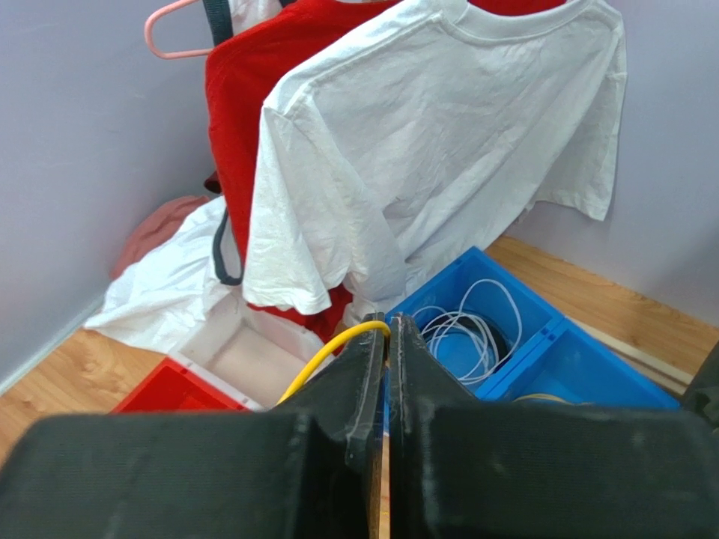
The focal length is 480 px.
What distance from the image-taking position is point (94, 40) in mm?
635

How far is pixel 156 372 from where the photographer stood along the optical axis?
0.60 m

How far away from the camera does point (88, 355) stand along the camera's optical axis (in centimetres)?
70.6

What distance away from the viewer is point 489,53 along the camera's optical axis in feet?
1.30

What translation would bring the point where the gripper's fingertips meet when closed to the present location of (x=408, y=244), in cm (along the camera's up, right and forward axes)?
(4.7, 5.3, 43.4)

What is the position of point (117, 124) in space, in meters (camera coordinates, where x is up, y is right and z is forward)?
(0.209, -0.347, 0.709)

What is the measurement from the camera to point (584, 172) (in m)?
0.64

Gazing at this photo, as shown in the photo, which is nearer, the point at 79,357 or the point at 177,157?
the point at 79,357

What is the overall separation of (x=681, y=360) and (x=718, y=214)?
214 millimetres

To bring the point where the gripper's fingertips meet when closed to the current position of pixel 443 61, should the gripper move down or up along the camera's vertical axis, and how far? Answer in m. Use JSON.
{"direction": "up", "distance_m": 0.180}

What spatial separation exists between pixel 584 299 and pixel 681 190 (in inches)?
8.37

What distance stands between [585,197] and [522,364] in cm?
26.9

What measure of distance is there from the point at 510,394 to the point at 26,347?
2.301 ft

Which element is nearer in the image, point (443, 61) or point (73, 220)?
point (443, 61)

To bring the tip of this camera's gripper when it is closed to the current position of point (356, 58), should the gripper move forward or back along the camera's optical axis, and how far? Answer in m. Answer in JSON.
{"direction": "forward", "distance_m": 0.177}

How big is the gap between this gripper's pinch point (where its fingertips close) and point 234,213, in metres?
0.32

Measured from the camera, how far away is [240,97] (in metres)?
0.37

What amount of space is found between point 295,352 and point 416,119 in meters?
0.39

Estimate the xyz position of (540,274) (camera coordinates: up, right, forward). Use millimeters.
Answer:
(-8, 291, 760)

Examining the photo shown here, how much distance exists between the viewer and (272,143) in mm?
336

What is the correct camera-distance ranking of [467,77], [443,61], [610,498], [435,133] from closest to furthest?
1. [610,498]
2. [443,61]
3. [467,77]
4. [435,133]

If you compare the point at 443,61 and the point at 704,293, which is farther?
the point at 704,293

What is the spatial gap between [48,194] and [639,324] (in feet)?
2.82

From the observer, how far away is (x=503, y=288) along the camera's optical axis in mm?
629

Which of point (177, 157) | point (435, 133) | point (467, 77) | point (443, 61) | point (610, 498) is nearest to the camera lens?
point (610, 498)

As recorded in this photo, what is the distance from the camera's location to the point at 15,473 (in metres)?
0.03

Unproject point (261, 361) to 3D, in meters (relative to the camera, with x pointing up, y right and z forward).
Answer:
(-0.128, -0.137, 0.686)
